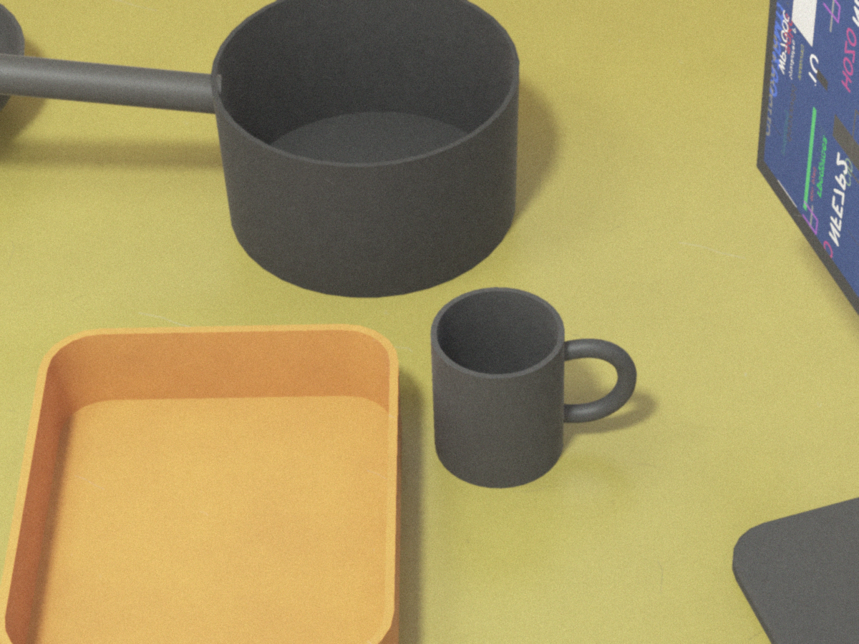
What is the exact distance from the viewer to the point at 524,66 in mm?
1489

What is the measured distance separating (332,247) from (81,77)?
164 millimetres

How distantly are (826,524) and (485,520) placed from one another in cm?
16.8

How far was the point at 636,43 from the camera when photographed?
1503 millimetres

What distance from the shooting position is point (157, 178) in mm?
1419

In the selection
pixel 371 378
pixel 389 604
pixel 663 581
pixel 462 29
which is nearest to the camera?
pixel 389 604

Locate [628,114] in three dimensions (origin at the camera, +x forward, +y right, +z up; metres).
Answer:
(1.451, 0.119, 0.124)

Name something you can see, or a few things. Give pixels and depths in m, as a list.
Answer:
- pot (343,113): 1.451 m

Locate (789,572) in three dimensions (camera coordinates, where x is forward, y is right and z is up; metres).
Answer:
(1.169, 0.173, -0.121)

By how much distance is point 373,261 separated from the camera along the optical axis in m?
1.318

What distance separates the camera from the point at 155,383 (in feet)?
4.170

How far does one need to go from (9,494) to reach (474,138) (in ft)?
1.002

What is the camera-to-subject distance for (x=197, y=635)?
1.159 m

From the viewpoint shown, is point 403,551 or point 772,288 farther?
point 772,288

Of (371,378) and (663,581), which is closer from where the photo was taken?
(663,581)

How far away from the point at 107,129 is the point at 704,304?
0.381m

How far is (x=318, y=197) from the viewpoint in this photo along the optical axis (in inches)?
50.80

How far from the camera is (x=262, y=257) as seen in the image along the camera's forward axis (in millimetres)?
1351
